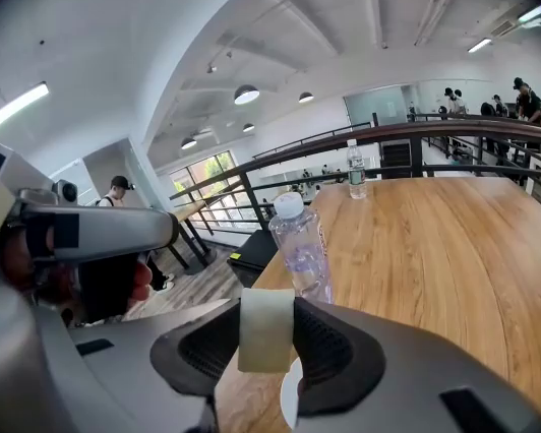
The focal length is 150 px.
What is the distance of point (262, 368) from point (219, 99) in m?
5.392

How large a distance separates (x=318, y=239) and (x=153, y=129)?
272.0cm

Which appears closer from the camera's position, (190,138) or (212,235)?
(212,235)

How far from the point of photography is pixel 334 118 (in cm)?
449.9

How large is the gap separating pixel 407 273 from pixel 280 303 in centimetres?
31.1

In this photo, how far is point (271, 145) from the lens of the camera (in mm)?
6065

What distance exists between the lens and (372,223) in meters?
0.405

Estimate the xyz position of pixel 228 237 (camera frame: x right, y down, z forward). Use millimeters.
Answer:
(-565, 276, 2000)

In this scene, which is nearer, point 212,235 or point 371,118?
point 212,235

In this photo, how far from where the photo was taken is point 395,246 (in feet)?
1.001

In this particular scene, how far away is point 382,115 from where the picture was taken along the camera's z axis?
380.1 centimetres

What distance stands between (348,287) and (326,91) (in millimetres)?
5832

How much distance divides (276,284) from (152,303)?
212.2 cm

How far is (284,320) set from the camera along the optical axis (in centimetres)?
8.4

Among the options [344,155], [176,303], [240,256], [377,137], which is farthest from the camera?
[344,155]

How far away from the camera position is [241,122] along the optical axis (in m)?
5.417

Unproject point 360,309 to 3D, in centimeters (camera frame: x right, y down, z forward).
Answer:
(16.2, 16.4, 22.5)

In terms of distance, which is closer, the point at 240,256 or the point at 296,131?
the point at 240,256

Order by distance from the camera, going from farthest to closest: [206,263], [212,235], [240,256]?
[212,235] > [206,263] > [240,256]

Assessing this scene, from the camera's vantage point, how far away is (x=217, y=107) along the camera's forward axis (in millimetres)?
4229

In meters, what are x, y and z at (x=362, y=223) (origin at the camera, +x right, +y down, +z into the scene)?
(0.276, 0.017, 0.423)

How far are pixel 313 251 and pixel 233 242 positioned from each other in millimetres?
1795

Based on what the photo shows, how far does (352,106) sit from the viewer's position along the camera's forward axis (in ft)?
13.711
